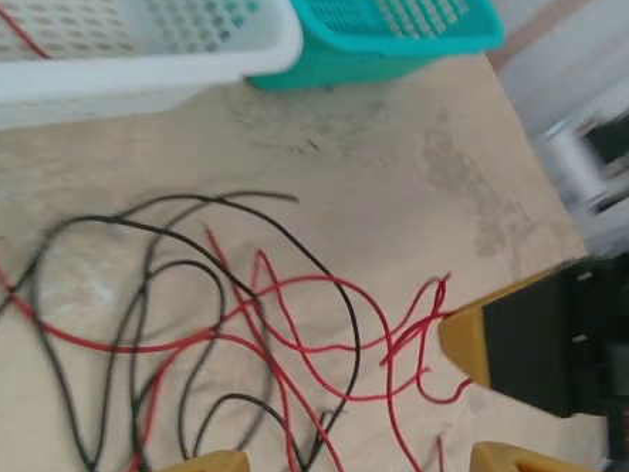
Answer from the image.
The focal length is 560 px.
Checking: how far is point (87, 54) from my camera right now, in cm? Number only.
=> 37
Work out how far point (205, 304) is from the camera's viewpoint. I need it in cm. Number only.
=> 35
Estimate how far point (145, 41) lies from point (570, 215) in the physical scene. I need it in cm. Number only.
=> 53
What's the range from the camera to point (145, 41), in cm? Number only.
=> 39
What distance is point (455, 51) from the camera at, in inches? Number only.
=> 18
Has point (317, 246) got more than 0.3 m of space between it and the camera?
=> Yes.
